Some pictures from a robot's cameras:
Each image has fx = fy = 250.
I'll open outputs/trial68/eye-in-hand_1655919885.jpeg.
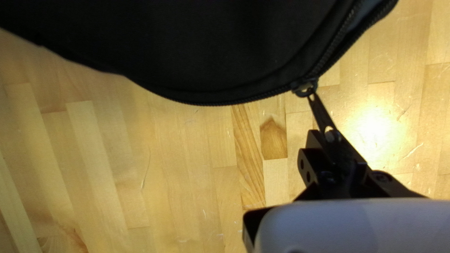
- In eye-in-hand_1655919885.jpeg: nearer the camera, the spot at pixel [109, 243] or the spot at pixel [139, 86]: the spot at pixel [139, 86]
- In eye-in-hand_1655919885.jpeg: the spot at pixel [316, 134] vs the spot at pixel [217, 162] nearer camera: the spot at pixel [316, 134]
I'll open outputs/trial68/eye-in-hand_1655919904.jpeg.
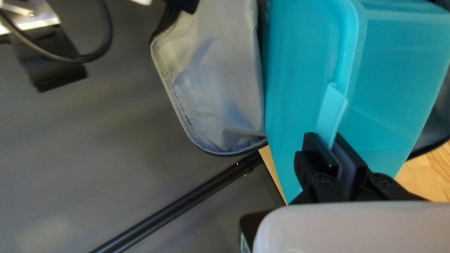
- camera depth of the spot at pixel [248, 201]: 0.769m
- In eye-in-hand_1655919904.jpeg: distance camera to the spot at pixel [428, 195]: 0.337m
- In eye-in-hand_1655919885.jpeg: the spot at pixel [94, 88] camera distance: 0.256m
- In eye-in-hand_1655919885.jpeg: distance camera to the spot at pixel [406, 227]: 0.069m
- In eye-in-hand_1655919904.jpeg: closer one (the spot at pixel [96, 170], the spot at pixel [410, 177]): the spot at pixel [410, 177]
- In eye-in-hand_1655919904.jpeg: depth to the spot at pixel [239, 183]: 0.766m
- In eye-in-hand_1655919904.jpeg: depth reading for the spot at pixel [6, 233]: 0.549m
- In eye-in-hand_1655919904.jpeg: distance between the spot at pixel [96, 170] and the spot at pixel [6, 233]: 0.222m
